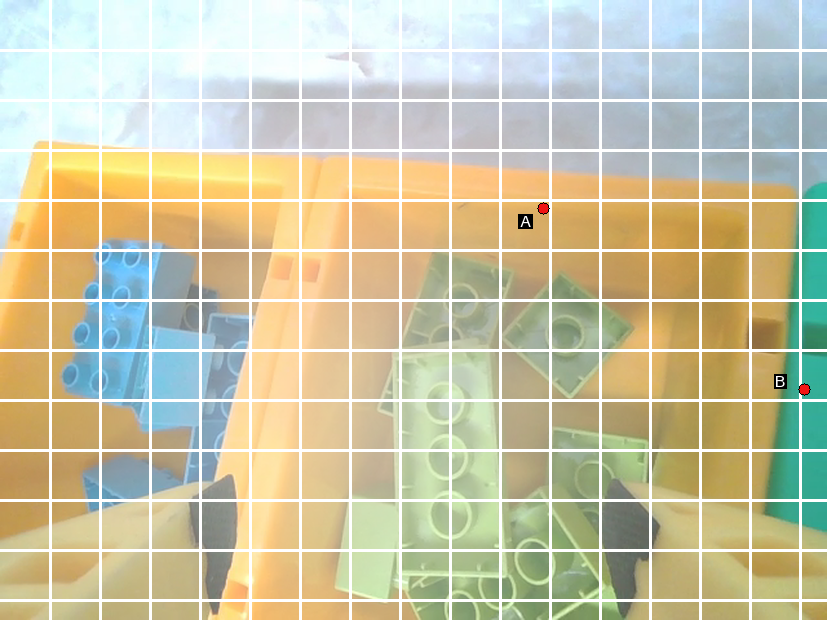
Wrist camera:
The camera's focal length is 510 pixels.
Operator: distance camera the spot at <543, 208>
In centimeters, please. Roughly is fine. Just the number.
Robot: 13
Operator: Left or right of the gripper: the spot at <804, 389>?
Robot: right
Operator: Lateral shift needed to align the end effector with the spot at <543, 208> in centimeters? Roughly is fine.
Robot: right 3
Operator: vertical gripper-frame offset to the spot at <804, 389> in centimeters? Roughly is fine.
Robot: up 1
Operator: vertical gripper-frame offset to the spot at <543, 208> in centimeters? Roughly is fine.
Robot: up 4
